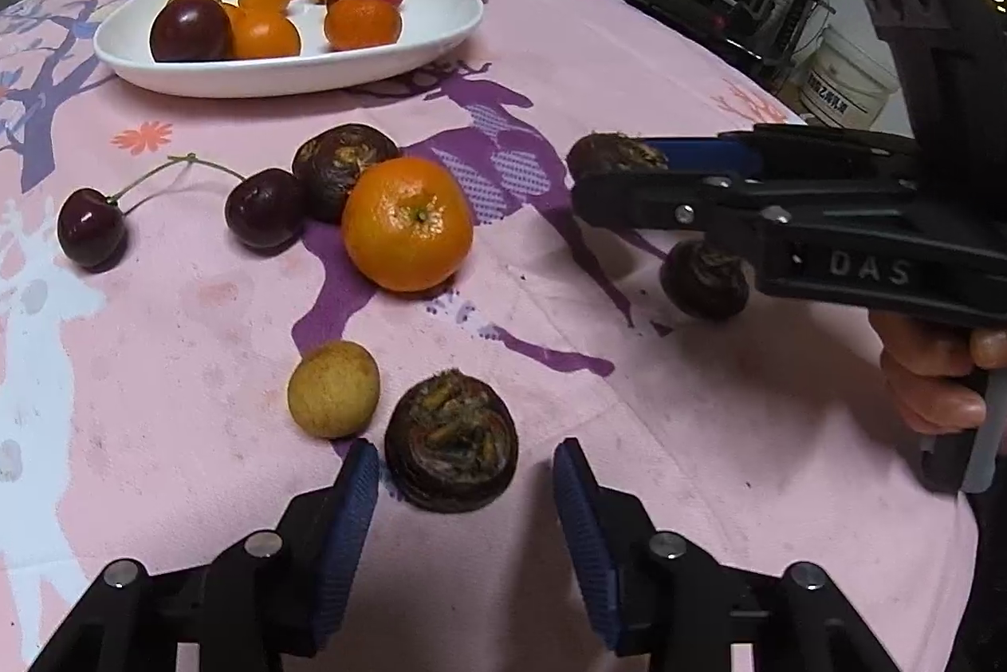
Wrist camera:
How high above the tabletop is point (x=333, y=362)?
It's 1.8 cm up.

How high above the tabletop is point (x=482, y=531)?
It's 0.0 cm up.

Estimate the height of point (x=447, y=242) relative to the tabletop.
It's 2.1 cm up.

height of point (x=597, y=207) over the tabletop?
Its height is 3.7 cm.

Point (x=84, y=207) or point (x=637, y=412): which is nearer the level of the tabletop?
It's point (x=637, y=412).

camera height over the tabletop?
The camera is at 12.3 cm.

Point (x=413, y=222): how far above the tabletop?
It's 2.6 cm up.

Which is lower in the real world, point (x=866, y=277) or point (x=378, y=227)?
Point (x=378, y=227) is lower.

